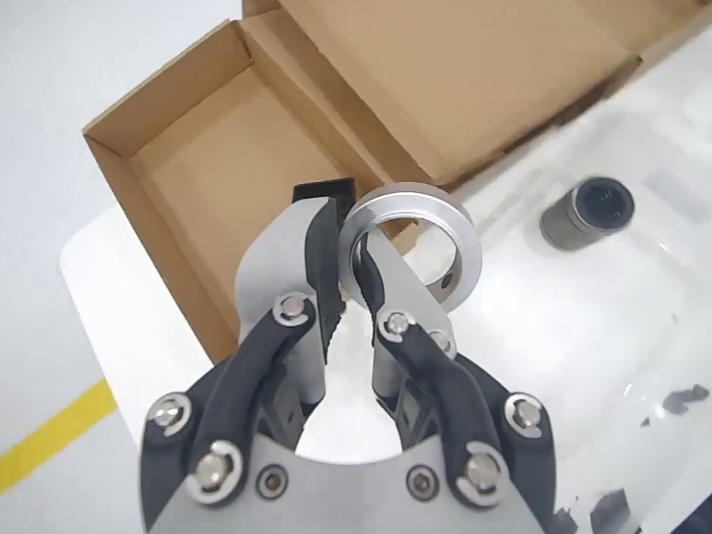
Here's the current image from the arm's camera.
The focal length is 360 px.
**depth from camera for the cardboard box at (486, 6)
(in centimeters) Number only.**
35.1

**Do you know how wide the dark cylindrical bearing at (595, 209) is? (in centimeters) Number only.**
4.8

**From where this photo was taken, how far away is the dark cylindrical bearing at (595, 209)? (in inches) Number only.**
11.0

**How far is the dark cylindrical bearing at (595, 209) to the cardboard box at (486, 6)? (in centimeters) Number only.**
23.1

